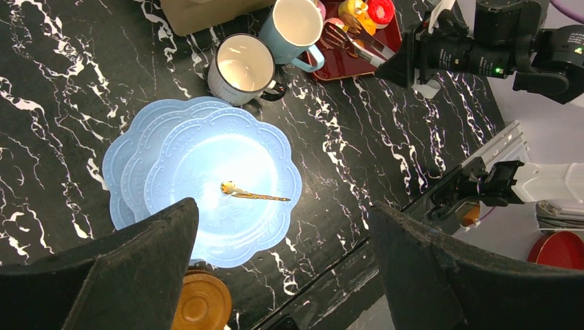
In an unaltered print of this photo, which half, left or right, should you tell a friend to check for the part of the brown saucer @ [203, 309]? Left
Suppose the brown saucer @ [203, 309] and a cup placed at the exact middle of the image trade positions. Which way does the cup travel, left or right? Left
